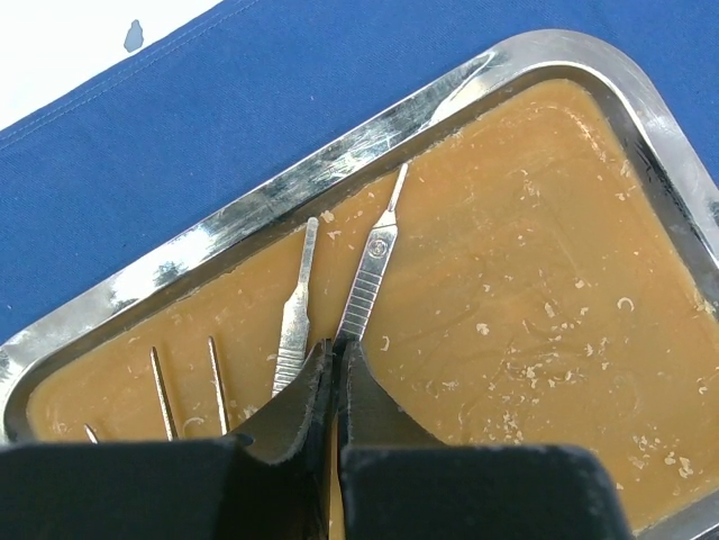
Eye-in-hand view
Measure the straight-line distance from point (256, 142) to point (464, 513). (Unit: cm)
14.4 centimeters

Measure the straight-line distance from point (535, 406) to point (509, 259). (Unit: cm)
5.4 centimeters

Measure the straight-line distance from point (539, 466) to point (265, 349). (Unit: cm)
13.1 centimeters

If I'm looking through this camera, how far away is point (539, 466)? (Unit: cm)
3.3 centimeters

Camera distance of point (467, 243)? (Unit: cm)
15.3 centimeters

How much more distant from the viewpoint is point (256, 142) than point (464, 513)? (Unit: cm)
12.2 centimeters

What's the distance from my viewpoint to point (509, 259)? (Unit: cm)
15.4 centimeters

